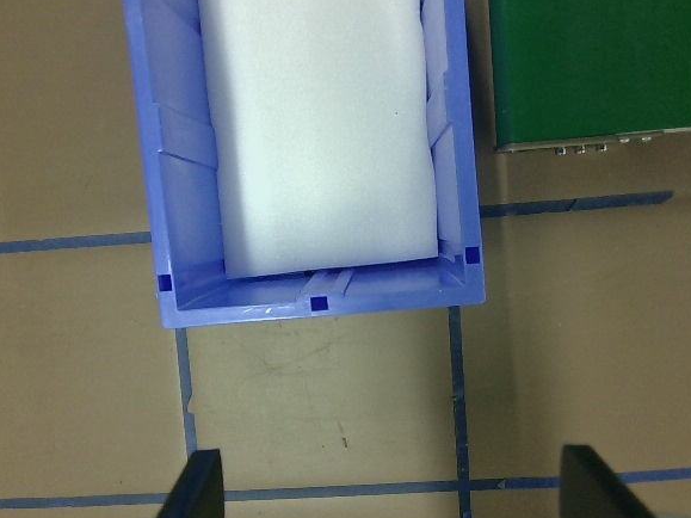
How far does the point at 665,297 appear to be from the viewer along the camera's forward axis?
45.5 centimetres

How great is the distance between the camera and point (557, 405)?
0.47 m

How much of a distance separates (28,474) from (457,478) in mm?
391

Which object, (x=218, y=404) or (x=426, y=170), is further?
(x=218, y=404)

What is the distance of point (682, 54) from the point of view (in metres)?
0.38

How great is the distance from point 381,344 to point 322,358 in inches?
2.06

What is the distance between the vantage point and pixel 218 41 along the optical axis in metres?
0.43

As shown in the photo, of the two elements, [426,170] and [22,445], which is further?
[22,445]

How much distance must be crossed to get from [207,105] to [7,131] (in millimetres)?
195

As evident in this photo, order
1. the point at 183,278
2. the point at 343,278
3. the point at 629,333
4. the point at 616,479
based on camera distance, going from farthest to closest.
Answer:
the point at 629,333
the point at 343,278
the point at 183,278
the point at 616,479

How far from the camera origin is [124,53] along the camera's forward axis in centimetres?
46.9

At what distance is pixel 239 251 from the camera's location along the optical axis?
0.44 m

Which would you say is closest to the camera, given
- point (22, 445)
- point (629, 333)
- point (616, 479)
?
point (616, 479)

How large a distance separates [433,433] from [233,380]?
18.1 cm

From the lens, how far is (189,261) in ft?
1.21

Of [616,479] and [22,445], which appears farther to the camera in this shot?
[22,445]

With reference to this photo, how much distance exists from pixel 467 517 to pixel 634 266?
257 millimetres

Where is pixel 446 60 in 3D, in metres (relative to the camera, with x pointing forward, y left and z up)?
(0.322, -0.059, 0.116)

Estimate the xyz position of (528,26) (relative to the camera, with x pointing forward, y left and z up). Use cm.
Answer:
(38.0, -12.5, 16.0)

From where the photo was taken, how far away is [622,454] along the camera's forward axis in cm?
46.8

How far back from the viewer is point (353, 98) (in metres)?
0.43

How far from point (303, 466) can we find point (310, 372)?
85 millimetres

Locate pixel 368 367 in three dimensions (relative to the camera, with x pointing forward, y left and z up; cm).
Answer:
(47.6, -2.0, -9.3)
